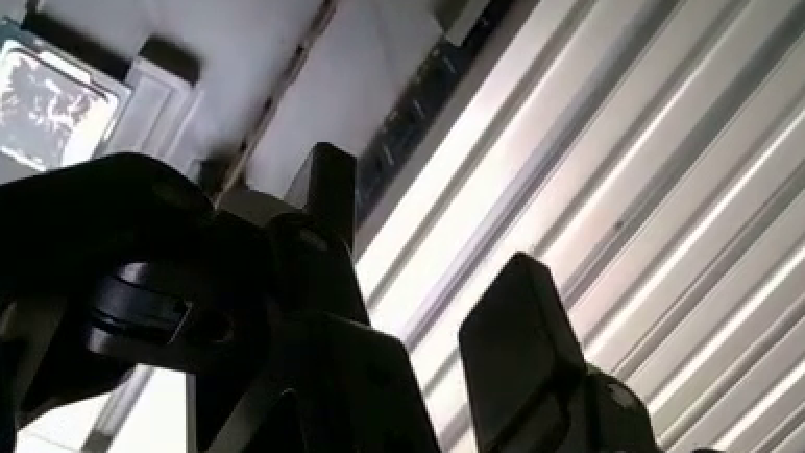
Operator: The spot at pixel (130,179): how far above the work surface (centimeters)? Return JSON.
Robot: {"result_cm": 13.6}
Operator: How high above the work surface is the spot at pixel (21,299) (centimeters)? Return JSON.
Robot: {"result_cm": 16.1}
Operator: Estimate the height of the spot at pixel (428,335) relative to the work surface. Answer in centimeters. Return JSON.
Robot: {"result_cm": 0.0}
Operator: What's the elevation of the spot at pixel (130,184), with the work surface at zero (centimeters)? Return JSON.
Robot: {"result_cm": 13.7}
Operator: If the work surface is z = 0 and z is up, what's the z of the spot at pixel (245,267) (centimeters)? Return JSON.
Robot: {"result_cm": 13.7}
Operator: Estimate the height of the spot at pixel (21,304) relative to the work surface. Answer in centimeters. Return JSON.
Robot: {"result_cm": 16.0}
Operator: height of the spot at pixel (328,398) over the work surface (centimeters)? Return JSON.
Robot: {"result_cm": 16.9}
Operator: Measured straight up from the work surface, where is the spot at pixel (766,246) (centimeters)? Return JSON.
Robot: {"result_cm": 0.0}
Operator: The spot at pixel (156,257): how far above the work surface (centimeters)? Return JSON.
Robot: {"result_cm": 14.3}
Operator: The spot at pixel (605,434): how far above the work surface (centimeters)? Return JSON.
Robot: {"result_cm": 15.7}
